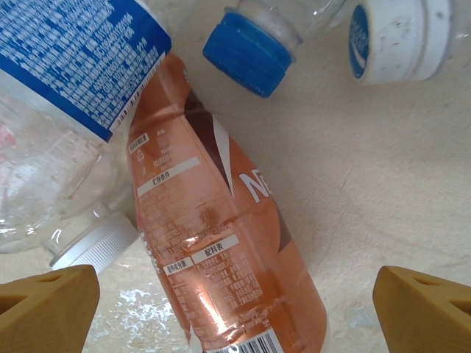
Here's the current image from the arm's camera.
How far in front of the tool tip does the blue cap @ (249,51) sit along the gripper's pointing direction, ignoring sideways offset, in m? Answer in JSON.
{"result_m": 0.040}
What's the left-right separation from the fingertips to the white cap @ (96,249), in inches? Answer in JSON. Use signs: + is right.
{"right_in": -2.5}
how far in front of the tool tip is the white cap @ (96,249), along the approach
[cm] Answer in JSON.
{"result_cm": 3.2}
